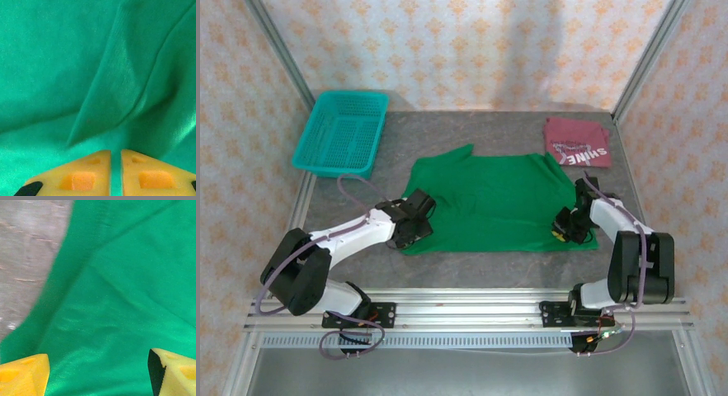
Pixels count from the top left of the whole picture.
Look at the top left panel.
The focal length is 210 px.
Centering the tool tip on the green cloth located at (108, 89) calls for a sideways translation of 3 mm left.
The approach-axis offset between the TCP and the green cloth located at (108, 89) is 10 mm.
